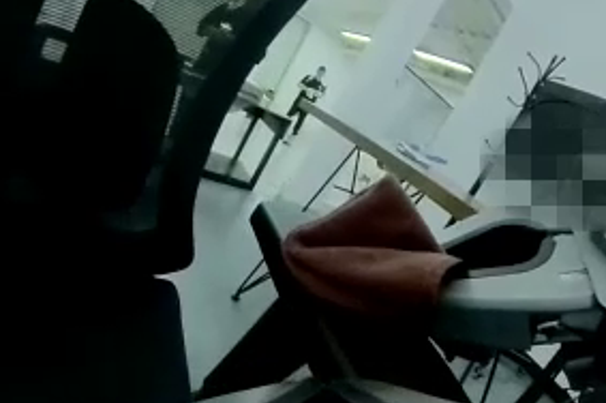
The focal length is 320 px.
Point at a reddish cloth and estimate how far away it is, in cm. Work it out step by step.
Location: (371, 258)
Endpoints: (321, 301), (424, 223)
Size in the image = √((424 − 321)² + (301 − 223)²) = 129 px
Physical size ≈ 6.5 cm
Depth = focal length × physical size / size in the image = 320 × 6.5 / 129 = 16.1 cm
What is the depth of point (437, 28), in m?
4.111
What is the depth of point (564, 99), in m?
1.635
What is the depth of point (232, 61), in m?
0.370
